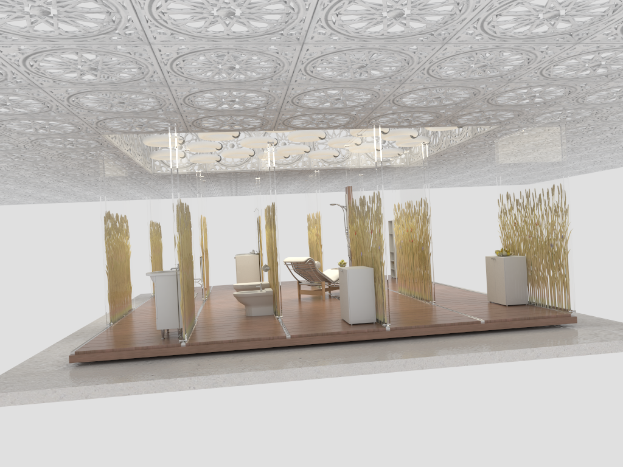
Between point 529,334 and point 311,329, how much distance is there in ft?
8.93

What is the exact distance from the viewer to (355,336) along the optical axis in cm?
662

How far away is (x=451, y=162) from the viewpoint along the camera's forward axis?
13.1 m

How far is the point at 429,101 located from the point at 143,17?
394 cm

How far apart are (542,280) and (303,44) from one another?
201 inches

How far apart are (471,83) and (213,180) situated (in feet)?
31.0

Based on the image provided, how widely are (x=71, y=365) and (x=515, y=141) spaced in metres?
6.85

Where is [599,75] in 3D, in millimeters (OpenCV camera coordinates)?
(3156, -1736, 5911)

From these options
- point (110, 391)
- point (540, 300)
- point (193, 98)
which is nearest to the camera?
point (110, 391)

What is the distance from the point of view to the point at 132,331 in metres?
7.48

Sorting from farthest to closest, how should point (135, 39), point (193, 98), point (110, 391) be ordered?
point (193, 98)
point (110, 391)
point (135, 39)

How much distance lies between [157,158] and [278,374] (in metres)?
7.39

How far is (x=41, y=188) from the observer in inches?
563

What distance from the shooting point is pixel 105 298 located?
26.3ft

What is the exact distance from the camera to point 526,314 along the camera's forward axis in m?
7.23

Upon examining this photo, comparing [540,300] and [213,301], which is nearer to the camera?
[540,300]

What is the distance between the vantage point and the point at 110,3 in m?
3.55

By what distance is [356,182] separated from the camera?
788 centimetres

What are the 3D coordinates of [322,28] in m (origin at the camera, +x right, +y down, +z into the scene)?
(0.09, -1.58, 4.17)

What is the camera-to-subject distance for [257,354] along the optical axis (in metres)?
6.35

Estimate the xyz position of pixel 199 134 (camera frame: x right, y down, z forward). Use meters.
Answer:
(-1.93, -1.71, 9.30)

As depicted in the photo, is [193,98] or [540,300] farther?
[540,300]

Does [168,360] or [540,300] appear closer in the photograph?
[168,360]
